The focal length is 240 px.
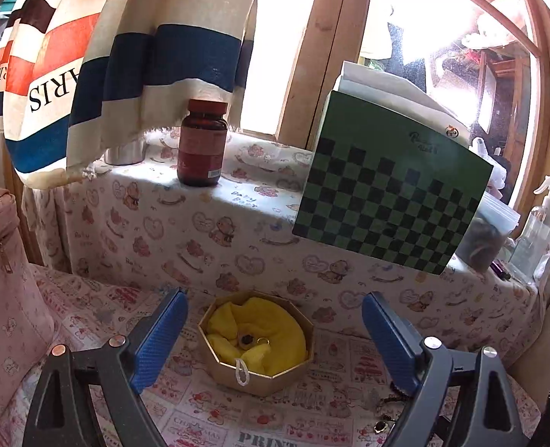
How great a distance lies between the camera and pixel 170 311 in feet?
0.29

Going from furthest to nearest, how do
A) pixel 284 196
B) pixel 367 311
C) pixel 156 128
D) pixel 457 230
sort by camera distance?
pixel 284 196 > pixel 156 128 > pixel 457 230 > pixel 367 311

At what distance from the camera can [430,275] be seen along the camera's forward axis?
232 mm

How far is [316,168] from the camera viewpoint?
0.18m

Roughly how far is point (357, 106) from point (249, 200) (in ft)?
0.50

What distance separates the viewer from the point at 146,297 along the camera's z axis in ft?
0.94

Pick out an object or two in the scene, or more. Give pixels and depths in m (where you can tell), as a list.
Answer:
- octagonal cardboard box (270, 384): 0.176 m
- brown bottle (203, 144): 0.241 m
- striped cloth (122, 68): 0.141 m
- green checkered box (388, 190): 0.181 m
- spray bottle (533, 232)

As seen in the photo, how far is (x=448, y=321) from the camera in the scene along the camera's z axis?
0.841ft

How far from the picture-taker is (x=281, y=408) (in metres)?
0.18

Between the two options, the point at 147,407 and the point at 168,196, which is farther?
the point at 168,196

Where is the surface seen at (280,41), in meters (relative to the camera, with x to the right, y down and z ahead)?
(0.010, -0.313, 0.315)

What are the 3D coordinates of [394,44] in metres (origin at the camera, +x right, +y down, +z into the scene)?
(0.382, -0.574, 0.512)

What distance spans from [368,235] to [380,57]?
504 mm

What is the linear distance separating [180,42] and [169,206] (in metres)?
0.18

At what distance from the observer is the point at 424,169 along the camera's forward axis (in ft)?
0.54

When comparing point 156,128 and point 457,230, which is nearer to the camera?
point 457,230

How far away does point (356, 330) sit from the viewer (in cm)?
28.7

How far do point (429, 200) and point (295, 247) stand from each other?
0.469ft
